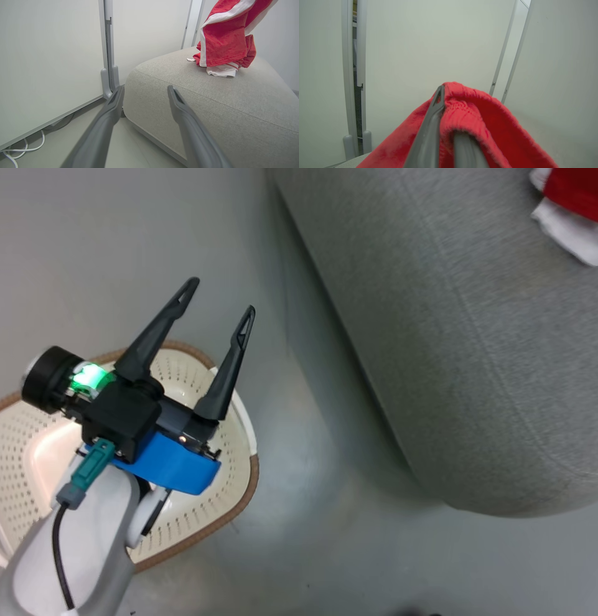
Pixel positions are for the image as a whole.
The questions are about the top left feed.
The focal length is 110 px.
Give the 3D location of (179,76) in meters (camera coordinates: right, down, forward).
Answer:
(0.093, -0.014, 0.353)

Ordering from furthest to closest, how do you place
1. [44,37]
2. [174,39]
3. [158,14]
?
1. [174,39]
2. [158,14]
3. [44,37]

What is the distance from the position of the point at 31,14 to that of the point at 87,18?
0.624 ft

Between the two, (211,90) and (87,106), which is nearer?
(211,90)

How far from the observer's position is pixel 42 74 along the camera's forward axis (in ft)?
1.33

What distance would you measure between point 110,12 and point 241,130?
26.28 inches

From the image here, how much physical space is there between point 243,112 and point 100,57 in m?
0.61

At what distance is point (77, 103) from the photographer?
56.7 centimetres

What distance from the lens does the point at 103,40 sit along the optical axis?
1.872 feet

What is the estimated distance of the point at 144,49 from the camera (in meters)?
0.87

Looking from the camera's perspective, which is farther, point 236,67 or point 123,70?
point 123,70

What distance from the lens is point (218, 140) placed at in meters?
0.27

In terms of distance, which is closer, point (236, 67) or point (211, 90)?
point (211, 90)

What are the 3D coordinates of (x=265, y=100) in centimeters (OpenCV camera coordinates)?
(27.6, 4.6, 26.1)

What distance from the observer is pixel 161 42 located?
3.400ft

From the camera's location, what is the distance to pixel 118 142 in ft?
1.67

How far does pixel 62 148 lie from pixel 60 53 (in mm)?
393

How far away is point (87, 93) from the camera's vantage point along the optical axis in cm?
59.9

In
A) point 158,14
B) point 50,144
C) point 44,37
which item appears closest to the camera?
point 44,37

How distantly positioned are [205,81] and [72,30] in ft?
1.73

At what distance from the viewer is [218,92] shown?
0.29 metres

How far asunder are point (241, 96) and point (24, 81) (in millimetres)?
665

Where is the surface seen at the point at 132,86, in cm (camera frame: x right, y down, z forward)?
(-6.4, 2.1, 41.8)
